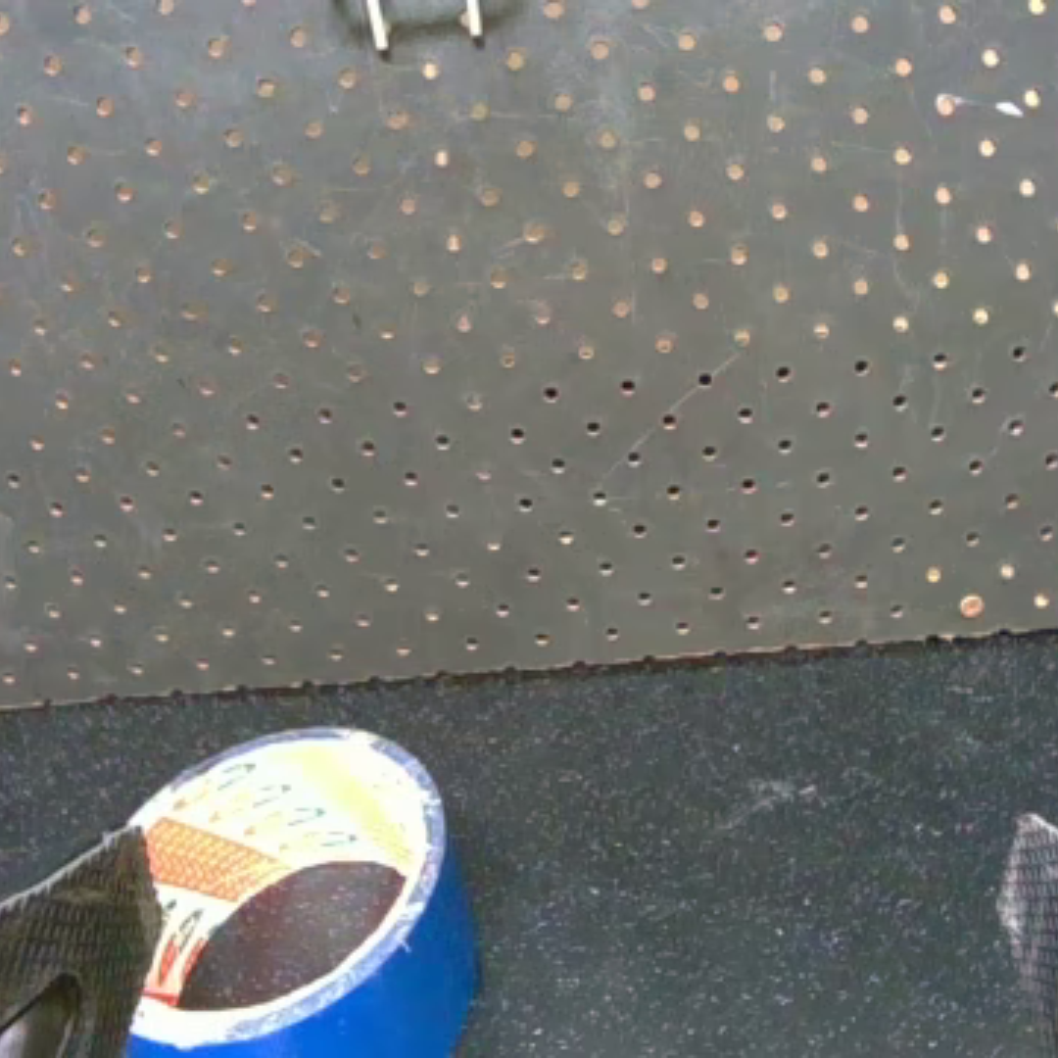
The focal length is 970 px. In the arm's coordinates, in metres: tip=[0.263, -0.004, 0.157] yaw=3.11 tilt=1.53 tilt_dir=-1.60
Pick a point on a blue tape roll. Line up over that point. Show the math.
Blue tape roll: pixel (386, 1009)
Where the gripper would land: below the picture
Error right in the picture ≈ -0.054 m
Error up in the picture ≈ 0.054 m
Picture right, in the arm's axes = (cos(yaw), sin(yaw)) = (cos(3.11), sin(3.11)) = (-1.000, 0.032)
Picture up, in the arm's axes = (-sin(yaw), cos(yaw)) = (-0.032, -1.000)
Move = error right × picture right + error up × picture up = -0.054 × (-1.000, 0.032) + 0.054 × (-0.032, -1.000) = (0.052, -0.056) m
Goal = tip + move = (0.263, -0.004) + (0.052, -0.056) = (0.315, -0.060) m
Distance to move = √(0.052² + (-0.056)²) = 0.076 m
Lined up already (within 0.02 m)? 0.076 ≥ 0.02, so no
